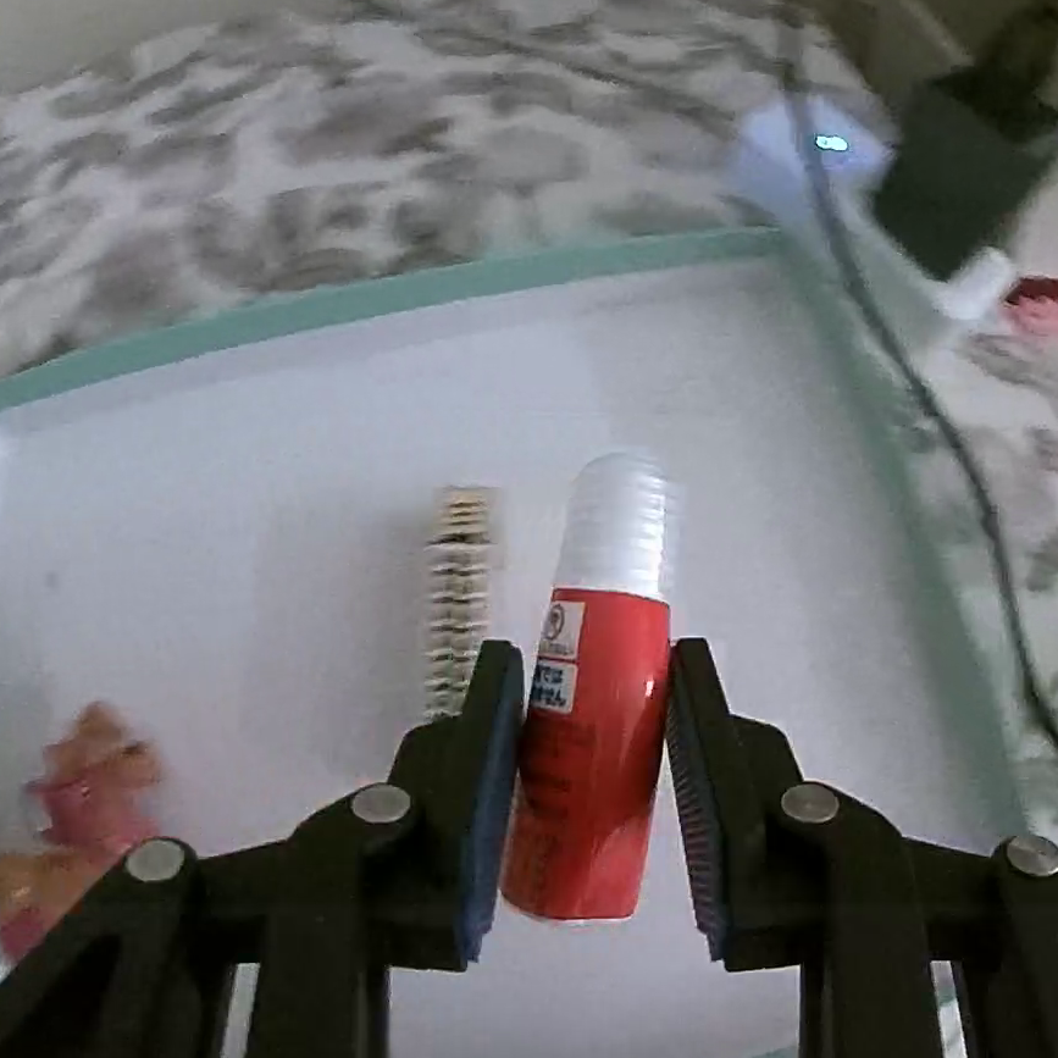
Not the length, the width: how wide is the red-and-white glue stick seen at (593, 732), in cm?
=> 2.0
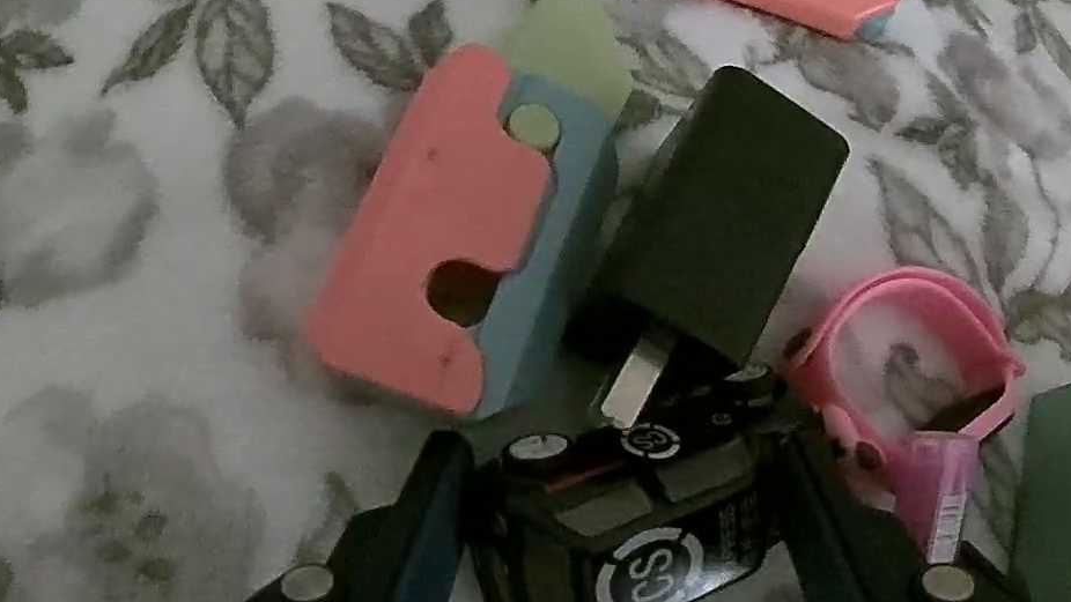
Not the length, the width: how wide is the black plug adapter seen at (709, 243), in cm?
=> 3.0
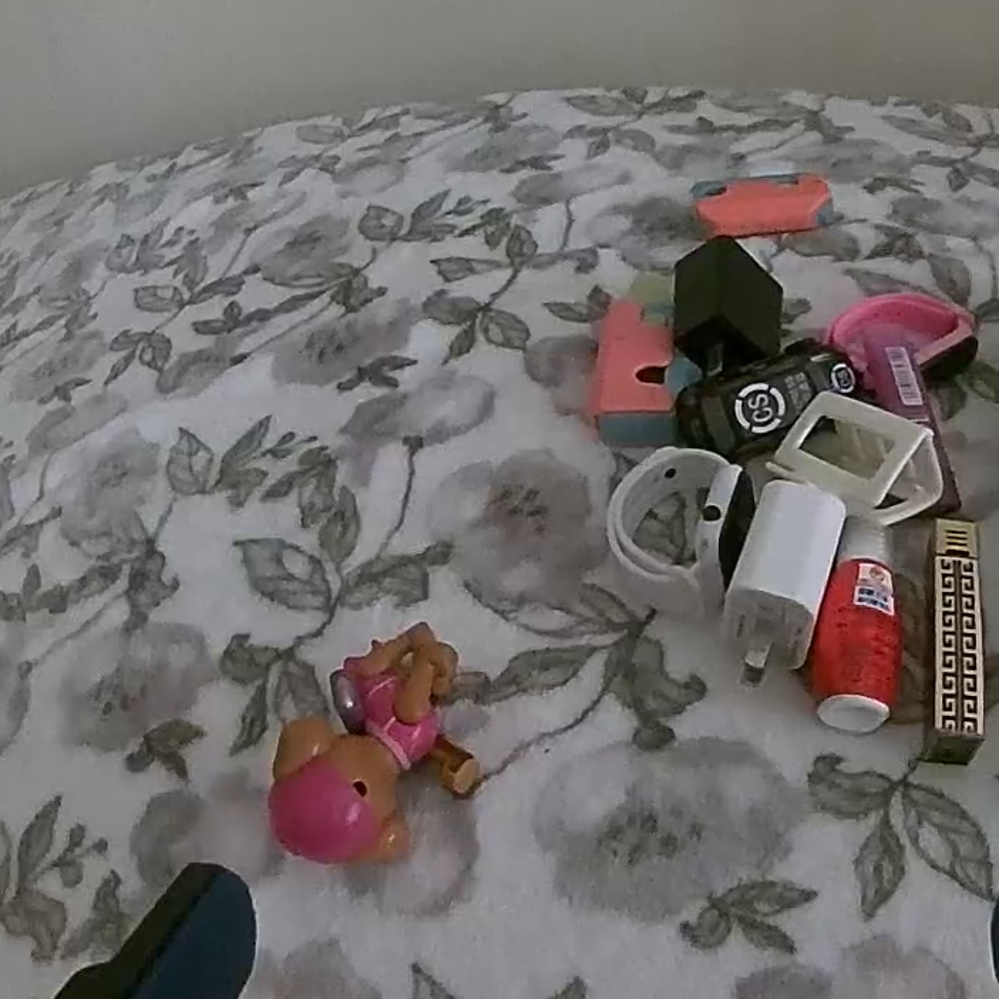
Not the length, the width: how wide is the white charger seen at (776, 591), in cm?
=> 2.6
